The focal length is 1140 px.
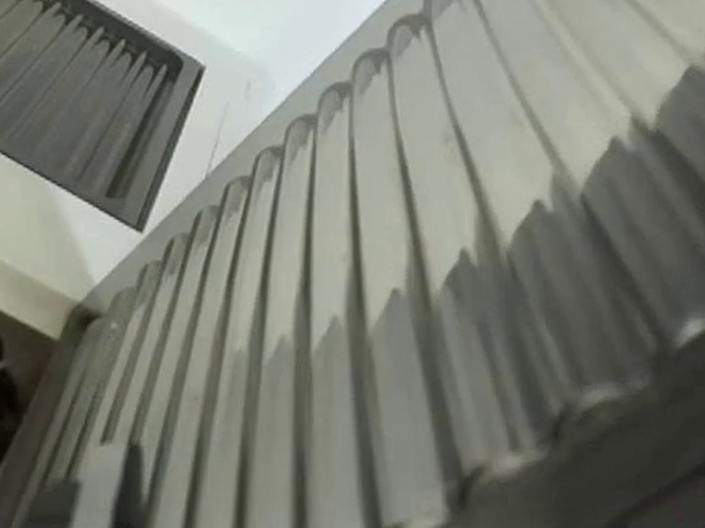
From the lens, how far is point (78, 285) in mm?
326

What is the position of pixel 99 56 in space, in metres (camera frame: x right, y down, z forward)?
(-0.110, -0.090, 0.493)

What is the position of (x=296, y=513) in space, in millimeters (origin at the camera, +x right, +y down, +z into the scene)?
(-7, 32, 144)

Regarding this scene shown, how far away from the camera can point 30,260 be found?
321 millimetres

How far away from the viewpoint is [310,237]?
21.8 centimetres

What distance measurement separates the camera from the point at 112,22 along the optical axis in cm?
53.7

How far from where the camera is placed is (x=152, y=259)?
0.298 metres

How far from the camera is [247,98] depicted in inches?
21.58

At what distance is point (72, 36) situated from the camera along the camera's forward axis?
49.6cm

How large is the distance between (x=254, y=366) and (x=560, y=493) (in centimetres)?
8.4

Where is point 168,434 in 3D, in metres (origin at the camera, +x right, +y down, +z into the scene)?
(-0.033, 0.030, 0.197)

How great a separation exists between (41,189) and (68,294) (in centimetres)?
5.5

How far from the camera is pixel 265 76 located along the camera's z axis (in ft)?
1.951

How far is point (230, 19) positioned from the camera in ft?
1.966

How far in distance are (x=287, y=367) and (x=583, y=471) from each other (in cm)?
7.4
